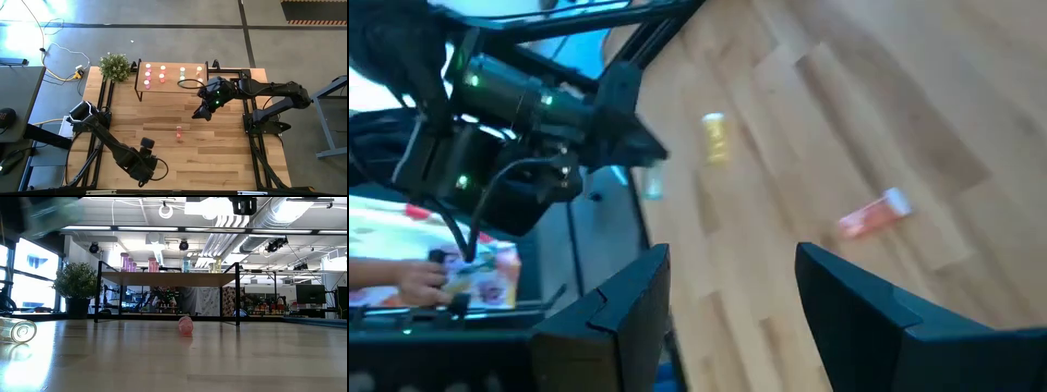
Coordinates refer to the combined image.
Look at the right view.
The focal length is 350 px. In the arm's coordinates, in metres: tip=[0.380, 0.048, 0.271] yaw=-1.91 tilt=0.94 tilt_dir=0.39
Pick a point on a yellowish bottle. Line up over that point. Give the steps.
Yellowish bottle: at (714, 138)
Spot straight below the gripper: (933, 285)
Error right in the image ≈ -0.229 m
Error up in the image ≈ 0.203 m
Image right, in the arm's axes = (cos(yaw), sin(yaw)) = (cos(-1.91), sin(-1.91)) = (-0.333, -0.943)
Image up, in the arm's axes = (-sin(yaw), cos(yaw)) = (0.943, -0.333)
Move = error right × image right + error up × image up = -0.229 × (-0.333, -0.943) + 0.203 × (0.943, -0.333) = (0.268, 0.148) m
New position = tip + move = (0.380, 0.048) + (0.268, 0.148) = (0.648, 0.196) m
Length of the move = √(0.268² + 0.148²) = 0.306 m
Already lined up (within 0.02 m)? 0.306 ≥ 0.02, so no
